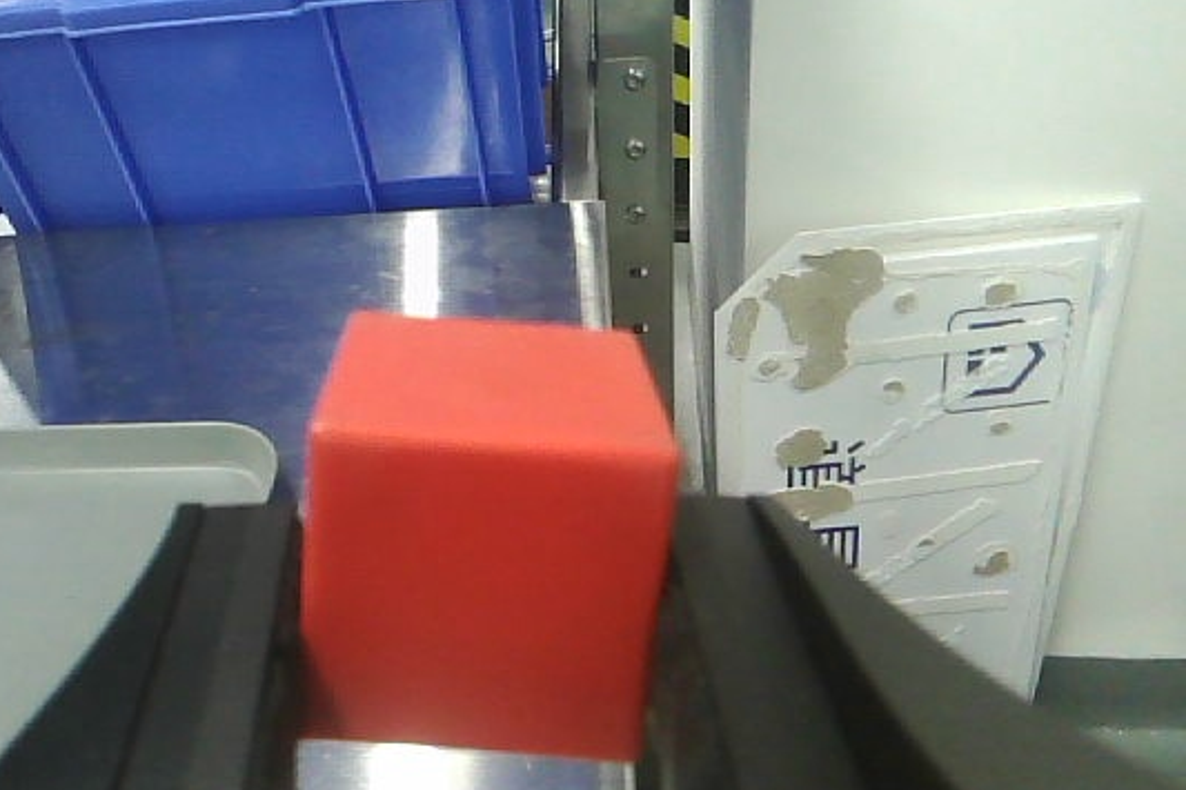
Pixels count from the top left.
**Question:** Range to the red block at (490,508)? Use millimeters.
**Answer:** Around 95 millimeters

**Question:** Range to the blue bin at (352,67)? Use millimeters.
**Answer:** Around 567 millimeters

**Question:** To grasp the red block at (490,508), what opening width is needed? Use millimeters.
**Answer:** Around 32 millimeters

